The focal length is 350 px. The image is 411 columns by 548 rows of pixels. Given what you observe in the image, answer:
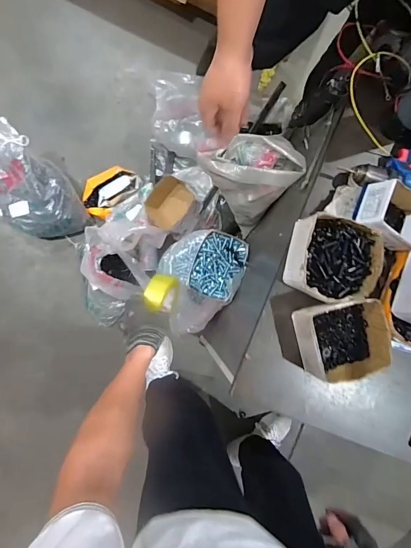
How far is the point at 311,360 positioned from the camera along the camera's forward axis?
0.627 metres

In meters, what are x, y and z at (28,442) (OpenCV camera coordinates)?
(-0.657, 0.623, 1.265)

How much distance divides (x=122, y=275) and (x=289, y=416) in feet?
2.644

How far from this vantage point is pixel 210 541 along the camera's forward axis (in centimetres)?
47.0

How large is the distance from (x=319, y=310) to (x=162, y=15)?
45.19 inches

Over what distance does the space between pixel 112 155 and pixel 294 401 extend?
1.118 meters

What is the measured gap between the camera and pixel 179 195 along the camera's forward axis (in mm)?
1154

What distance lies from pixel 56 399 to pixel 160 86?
3.756 feet

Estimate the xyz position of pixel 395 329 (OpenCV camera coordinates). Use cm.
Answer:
(33.9, 9.9, 62.2)

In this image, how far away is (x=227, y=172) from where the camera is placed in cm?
86.5

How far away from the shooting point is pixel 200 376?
133.0cm

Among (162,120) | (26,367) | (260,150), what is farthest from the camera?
(26,367)

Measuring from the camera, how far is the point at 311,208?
680 millimetres

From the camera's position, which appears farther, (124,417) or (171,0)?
(171,0)

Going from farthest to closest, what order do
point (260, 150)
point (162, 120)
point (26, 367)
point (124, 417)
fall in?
point (26, 367) → point (162, 120) → point (260, 150) → point (124, 417)

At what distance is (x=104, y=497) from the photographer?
0.402 m

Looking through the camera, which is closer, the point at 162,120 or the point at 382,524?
the point at 162,120

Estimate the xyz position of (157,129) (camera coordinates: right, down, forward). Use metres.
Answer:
(-0.155, -0.470, 1.132)

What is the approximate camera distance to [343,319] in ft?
2.206

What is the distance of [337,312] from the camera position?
670 mm

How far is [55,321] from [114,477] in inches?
39.08

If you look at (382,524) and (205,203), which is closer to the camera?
(205,203)

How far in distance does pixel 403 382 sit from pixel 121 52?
4.296 ft
